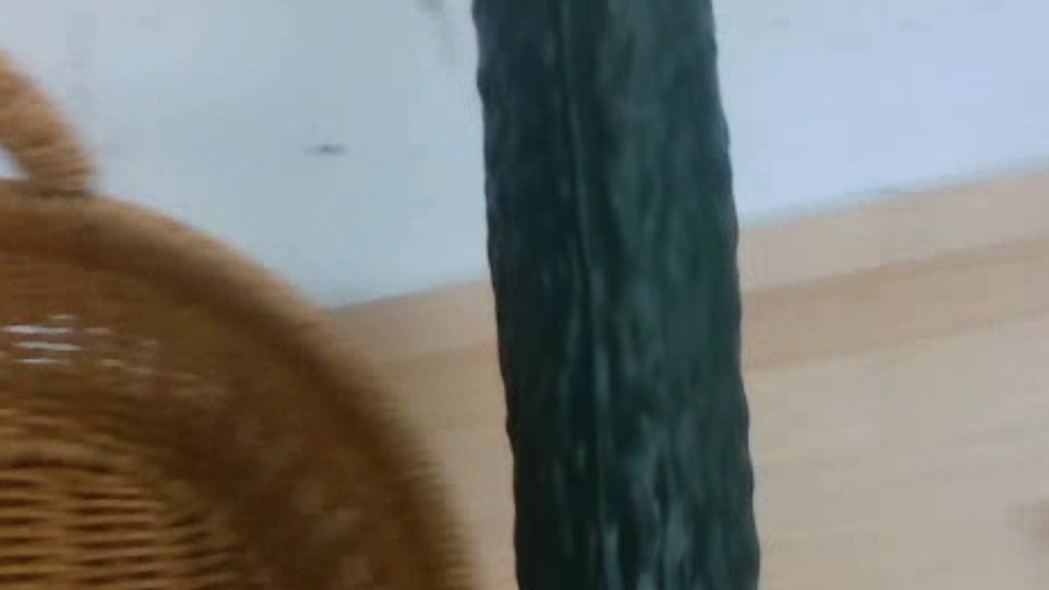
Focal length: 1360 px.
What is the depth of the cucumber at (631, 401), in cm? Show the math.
Real size ≈ 2.7 cm
Endpoints: (509, 410), (743, 394)
Apparent size = √((743 - 509)² + (410 - 394)²) = 235 px
Distance from the camera = focal length · real size / apparent size = 1360 · 2.7 / 235 = 15.6 cm
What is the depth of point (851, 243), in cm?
37.6
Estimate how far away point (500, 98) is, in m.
0.166
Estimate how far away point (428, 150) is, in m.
0.423
